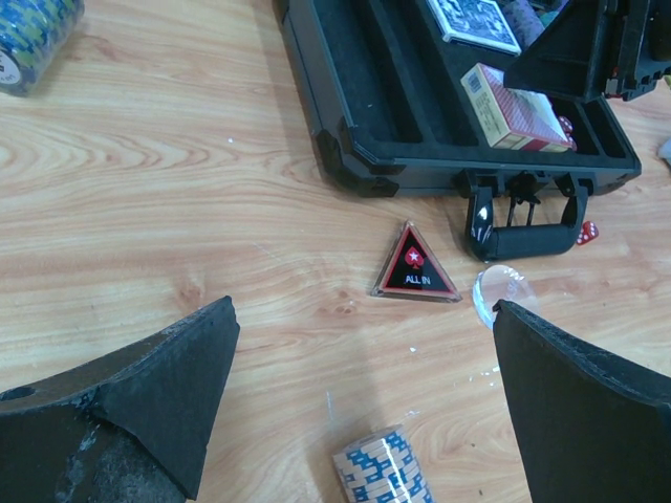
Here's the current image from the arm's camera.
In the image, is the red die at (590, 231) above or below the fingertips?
Above.
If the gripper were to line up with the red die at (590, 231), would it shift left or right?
Right.
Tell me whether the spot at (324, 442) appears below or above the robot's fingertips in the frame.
Below.
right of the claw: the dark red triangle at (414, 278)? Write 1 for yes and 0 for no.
1
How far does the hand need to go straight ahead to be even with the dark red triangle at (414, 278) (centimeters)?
10.5cm.
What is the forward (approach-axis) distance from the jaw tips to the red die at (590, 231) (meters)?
0.203m.
